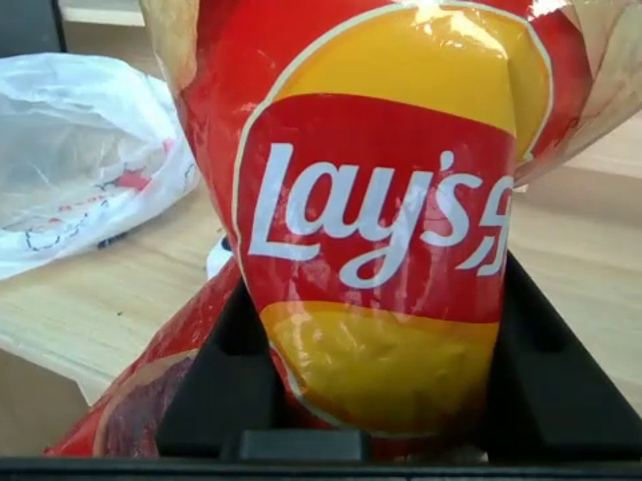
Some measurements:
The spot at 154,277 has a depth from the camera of 41.5 centimetres.
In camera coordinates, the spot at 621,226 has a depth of 44.3 centimetres.
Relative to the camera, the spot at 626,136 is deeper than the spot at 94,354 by 15.8 centimetres.
